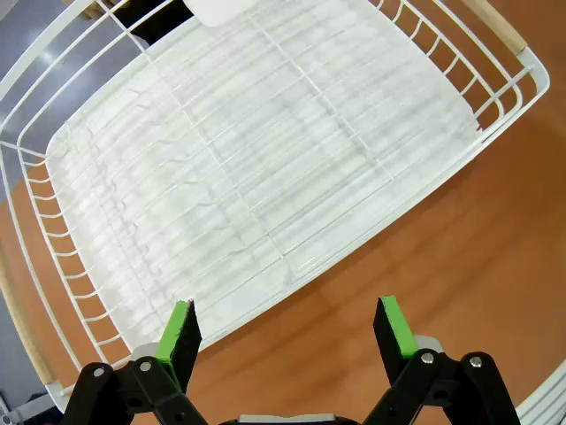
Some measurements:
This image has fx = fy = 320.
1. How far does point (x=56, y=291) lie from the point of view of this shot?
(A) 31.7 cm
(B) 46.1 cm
(A)
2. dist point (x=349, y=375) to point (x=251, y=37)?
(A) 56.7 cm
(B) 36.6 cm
(B)
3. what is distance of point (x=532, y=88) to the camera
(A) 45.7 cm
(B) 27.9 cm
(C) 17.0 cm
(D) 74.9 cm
(B)
